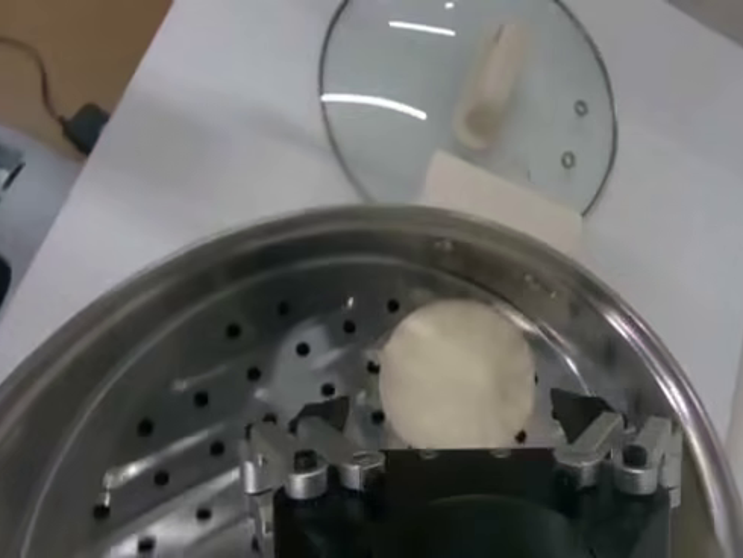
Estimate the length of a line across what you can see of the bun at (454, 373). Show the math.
True size ≈ 7.0 cm
Endpoints: (379, 373), (536, 373)
Size in the image = 536 − 379 = 157 px
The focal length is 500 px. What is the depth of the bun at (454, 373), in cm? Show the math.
Distance from the camera = focal length × true size ÷ size in the image = 500 × 7.0 ÷ 157 = 22.3 cm
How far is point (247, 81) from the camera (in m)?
0.408
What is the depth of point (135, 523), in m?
0.206
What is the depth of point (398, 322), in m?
0.251
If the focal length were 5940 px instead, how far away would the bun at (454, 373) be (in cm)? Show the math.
Distance from the camera = focal length × true size ÷ size in the image = 5940 × 7.0 ÷ 157 = 264.8 cm
